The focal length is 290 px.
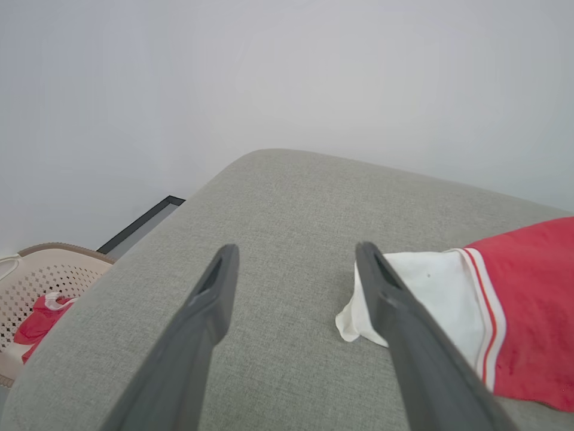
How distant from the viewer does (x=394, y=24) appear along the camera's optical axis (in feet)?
1.618

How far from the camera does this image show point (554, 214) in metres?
0.371

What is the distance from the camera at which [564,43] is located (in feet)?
1.419

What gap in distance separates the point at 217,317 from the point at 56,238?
75.6 centimetres

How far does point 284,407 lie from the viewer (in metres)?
0.203

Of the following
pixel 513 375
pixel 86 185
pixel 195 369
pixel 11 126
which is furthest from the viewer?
pixel 86 185

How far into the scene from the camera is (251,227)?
338 mm

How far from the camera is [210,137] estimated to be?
2.618 feet

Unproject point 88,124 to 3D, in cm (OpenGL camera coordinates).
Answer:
(-43.4, 19.9, -64.0)

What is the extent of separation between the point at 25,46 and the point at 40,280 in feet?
1.462

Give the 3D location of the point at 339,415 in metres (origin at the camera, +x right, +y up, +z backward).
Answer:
(0.036, -0.136, -0.199)

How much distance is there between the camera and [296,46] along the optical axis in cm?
57.4

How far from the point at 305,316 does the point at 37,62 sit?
635 millimetres

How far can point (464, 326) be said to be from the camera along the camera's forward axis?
0.671 feet

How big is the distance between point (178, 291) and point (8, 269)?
1.691 ft

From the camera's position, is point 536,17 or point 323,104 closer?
point 536,17

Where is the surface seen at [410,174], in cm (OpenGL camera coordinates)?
(19.3, 6.4, -45.0)

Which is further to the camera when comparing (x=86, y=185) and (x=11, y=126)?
(x=86, y=185)

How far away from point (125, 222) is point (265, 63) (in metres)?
0.590

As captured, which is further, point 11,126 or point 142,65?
point 142,65

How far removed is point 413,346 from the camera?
64 mm

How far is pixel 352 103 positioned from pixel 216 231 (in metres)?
0.431

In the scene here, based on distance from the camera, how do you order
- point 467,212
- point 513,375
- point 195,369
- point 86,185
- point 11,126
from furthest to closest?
point 86,185 > point 11,126 > point 467,212 > point 513,375 > point 195,369
